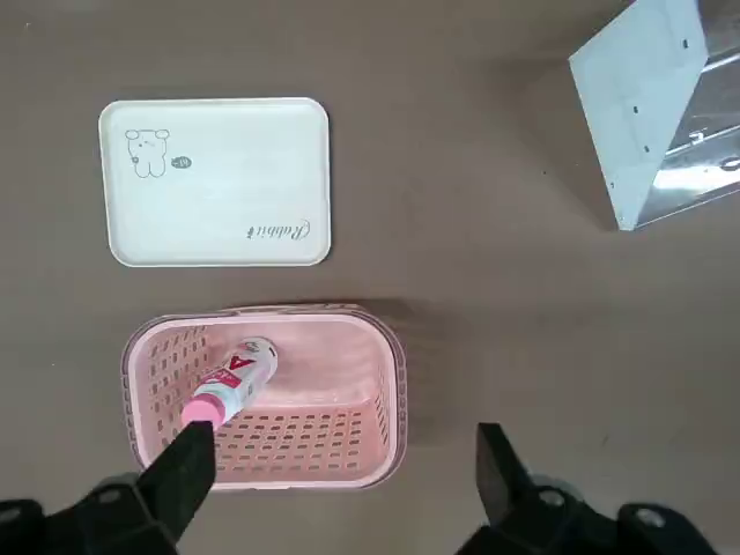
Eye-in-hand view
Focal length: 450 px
**Question:** What distance separates the bottle at (228, 384) from the camera?
A. 48.4 cm
B. 24.4 cm
**Answer:** A

**Question:** Work out how far point (291, 482) is from the camera's viewpoint.
A. 31.6 cm
B. 49.2 cm
C. 76.8 cm
**Answer:** B

**Question:** Is point (323, 537) or the pink basket at (387, 382) the nearer one?
A. the pink basket at (387, 382)
B. point (323, 537)
**Answer:** A

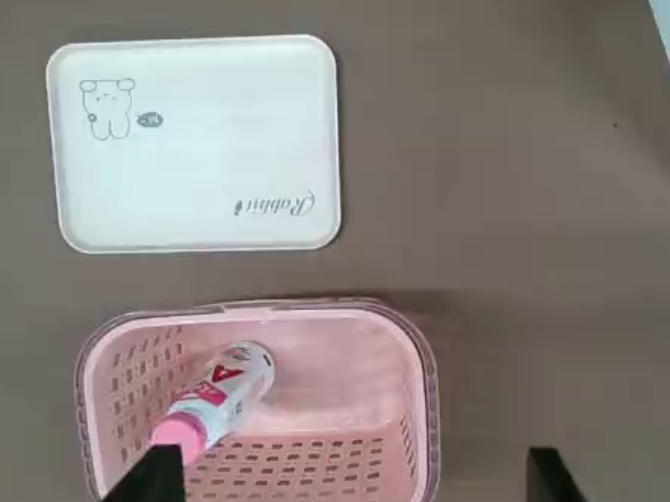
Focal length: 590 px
**Question:** What distance separates the basket at (412, 393) from the camera?
A. 416.9 cm
B. 101.2 cm
C. 205.4 cm
D. 49.9 cm
**Answer:** D

**Question:** Work out how far point (652, 443) is from the camera's viewpoint.
A. 31.3 cm
B. 60.9 cm
**Answer:** B

**Question:** Is the bottle at (212, 399) or point (304, 334) the nearer one?
A. point (304, 334)
B. the bottle at (212, 399)
**Answer:** B

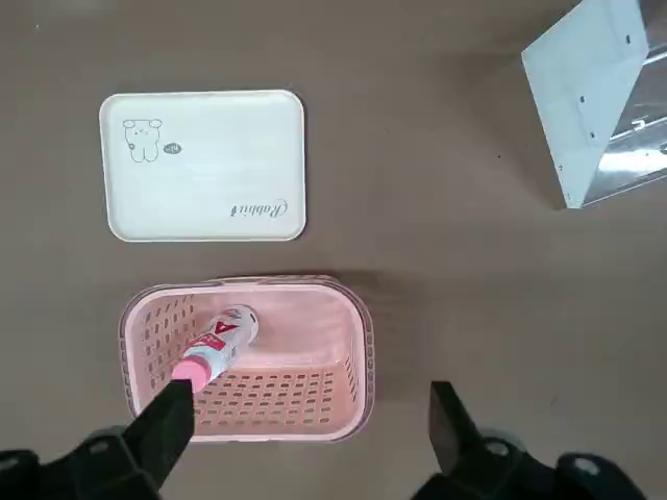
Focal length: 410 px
**Question:** What distance separates point (82, 175) from the camera?
A. 62.2 cm
B. 115.4 cm
**Answer:** A

**Question:** Work out how far the basket at (272, 404) is from the camera's viewpoint.
A. 55.7 cm
B. 18.9 cm
C. 32.4 cm
**Answer:** A

